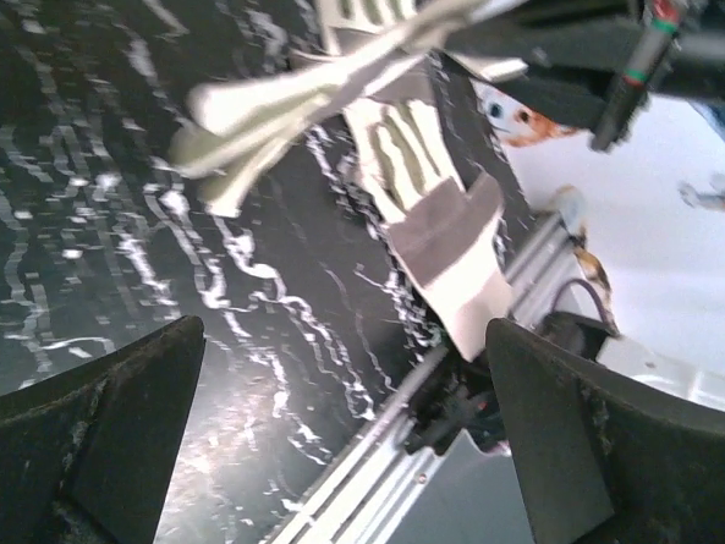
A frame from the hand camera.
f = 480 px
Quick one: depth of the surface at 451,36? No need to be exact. Approx. 224 mm
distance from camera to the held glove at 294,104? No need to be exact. Approx. 235 mm
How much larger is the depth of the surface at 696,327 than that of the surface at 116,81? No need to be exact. Approx. 332 mm
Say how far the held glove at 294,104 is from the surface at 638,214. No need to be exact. Approx. 571 mm
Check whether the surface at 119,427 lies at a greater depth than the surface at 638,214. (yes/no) No
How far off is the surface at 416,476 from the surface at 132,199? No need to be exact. Approx. 359 mm
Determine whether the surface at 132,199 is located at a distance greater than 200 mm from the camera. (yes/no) Yes
